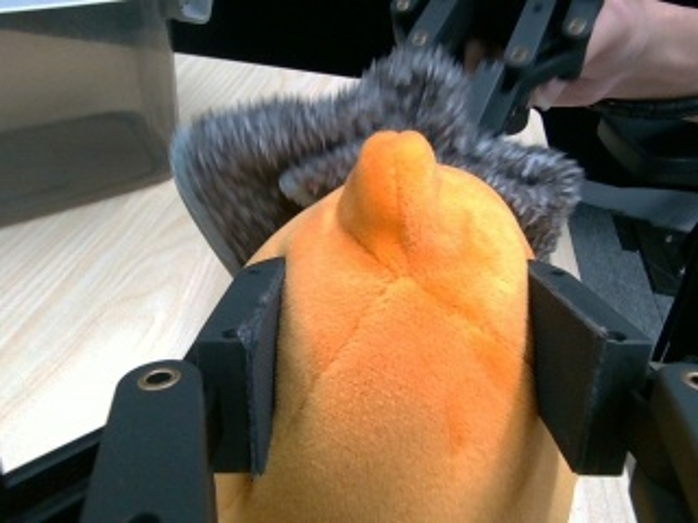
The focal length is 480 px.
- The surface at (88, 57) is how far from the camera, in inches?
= 9.9
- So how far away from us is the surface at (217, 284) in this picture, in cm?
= 26.4
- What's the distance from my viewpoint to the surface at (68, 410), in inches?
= 8.1
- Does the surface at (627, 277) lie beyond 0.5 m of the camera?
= yes
